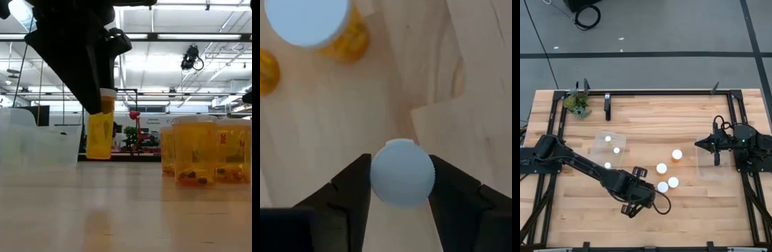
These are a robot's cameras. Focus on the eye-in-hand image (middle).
- Euclidean the white cap @ (378,174)–the surface at (299,164): 12.3 cm
- the surface at (449,123) vs the white cap @ (378,174) nearer: the white cap @ (378,174)
- camera range to the surface at (335,156): 18.7 cm
- dist the surface at (483,92) to the surface at (332,73): 11.8 cm
- the surface at (299,164) depth: 19.2 cm
